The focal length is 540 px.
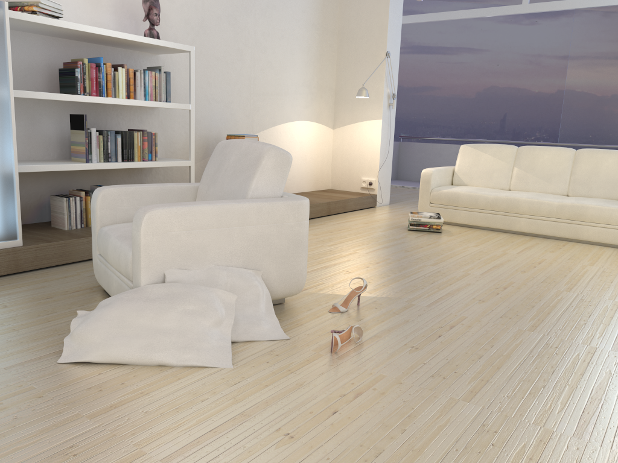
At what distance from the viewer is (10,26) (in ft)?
11.5

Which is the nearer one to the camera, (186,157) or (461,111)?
(186,157)

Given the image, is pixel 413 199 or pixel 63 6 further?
pixel 413 199

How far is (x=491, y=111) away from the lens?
42.8ft

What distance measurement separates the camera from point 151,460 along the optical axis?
4.90 ft

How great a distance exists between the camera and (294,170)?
645cm

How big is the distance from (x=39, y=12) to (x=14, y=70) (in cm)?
51

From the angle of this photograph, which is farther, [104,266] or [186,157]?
[186,157]

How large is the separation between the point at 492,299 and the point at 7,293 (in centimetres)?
269

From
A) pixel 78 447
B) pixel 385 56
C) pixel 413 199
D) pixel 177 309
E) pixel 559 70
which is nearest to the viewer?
pixel 78 447

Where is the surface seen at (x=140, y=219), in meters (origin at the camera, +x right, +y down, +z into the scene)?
(-0.71, -0.05, 2.27)

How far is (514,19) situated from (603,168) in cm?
883

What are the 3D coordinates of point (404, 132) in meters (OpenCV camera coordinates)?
(2.32, -2.41, 12.97)

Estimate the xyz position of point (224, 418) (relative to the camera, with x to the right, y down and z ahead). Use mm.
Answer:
(-271, 603, 1723)

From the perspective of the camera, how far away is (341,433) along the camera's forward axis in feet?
5.46

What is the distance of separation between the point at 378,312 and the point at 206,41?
11.3 feet

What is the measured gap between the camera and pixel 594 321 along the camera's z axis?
2810 mm

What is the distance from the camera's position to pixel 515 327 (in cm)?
266

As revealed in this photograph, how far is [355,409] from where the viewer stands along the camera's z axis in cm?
181

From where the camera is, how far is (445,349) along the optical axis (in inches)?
92.8

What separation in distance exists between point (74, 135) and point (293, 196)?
2.00m

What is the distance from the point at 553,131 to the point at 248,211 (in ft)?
41.6

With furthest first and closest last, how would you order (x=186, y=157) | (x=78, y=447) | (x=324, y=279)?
(x=186, y=157)
(x=324, y=279)
(x=78, y=447)
